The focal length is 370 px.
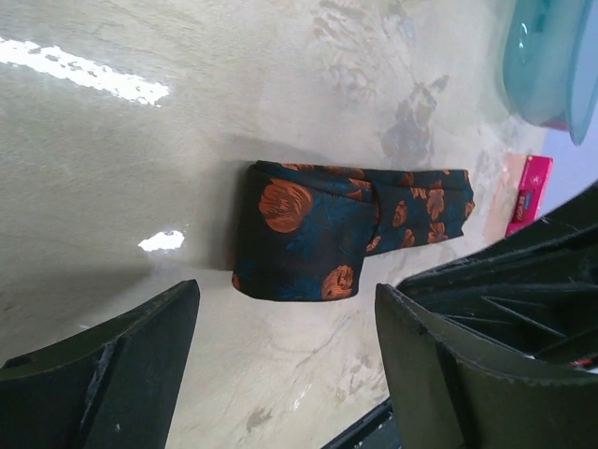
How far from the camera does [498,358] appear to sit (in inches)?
2.86

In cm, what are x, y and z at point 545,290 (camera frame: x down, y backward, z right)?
(2.7, -15.4, 10.2)

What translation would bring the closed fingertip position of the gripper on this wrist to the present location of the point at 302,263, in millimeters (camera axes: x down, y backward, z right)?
(-8, -16, 7)

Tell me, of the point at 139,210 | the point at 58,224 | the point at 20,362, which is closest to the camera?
the point at 20,362

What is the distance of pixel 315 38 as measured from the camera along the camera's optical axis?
19.5cm

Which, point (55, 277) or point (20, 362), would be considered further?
point (55, 277)

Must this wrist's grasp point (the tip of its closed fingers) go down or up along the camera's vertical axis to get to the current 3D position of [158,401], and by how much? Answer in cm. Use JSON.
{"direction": "down", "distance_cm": 2.7}

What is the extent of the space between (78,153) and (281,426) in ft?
0.743

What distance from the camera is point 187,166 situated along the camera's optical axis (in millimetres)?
157

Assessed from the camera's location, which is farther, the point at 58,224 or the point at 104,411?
the point at 58,224

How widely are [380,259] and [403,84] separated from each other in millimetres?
141

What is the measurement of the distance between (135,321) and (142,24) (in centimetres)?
10.4

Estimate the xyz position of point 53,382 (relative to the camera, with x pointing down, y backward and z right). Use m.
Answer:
(0.026, -0.061, -0.043)

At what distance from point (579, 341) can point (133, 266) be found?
204mm

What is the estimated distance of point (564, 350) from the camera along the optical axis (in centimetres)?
17.4

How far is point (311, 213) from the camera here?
0.161 metres

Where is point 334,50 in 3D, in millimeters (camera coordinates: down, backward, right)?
(-102, -208, 17)

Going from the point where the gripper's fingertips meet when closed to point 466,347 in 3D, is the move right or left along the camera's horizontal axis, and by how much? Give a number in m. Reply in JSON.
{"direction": "right", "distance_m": 0.044}

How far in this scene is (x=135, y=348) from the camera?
3.58 inches

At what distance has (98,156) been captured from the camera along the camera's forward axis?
130mm

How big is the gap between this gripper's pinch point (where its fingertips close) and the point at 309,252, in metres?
0.023

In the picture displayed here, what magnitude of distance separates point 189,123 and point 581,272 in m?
0.174

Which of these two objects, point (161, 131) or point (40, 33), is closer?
point (40, 33)

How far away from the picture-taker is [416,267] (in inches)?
14.88

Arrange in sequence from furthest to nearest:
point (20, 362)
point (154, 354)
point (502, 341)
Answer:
point (502, 341) > point (154, 354) > point (20, 362)

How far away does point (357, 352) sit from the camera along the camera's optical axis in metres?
0.324

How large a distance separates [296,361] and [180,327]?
0.149 m
